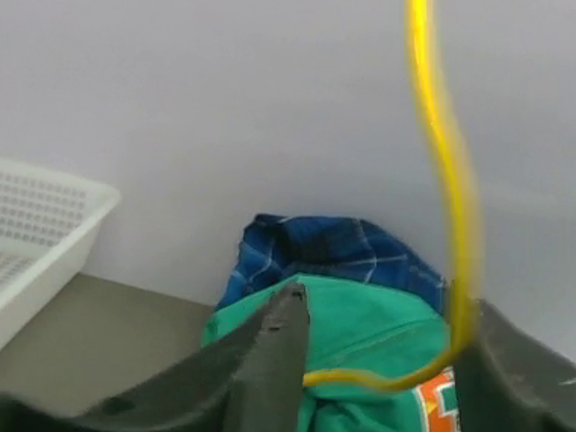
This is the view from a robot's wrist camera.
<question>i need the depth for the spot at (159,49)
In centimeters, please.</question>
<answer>I'd say 69.7 cm.</answer>
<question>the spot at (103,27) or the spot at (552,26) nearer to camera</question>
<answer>The spot at (552,26) is in front.</answer>
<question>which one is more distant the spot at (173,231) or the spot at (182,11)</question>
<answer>The spot at (173,231).</answer>
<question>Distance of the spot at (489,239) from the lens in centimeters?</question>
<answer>70.4 cm from the camera.</answer>
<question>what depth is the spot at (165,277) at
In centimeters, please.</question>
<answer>Close to 78.7 cm.</answer>
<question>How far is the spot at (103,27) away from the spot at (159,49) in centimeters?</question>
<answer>Straight line: 6.6 cm.</answer>
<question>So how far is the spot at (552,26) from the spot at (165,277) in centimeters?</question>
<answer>Roughly 55.2 cm in a straight line.</answer>
